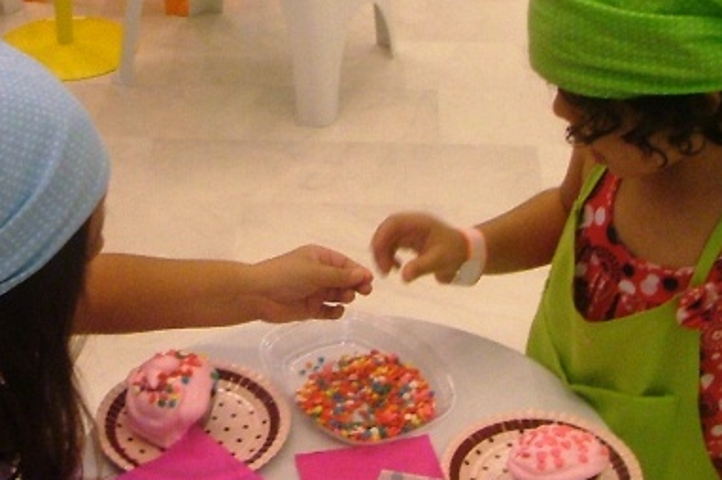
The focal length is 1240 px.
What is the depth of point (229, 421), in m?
1.194
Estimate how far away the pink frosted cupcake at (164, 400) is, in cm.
117.2
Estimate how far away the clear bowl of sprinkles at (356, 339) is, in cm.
124.5
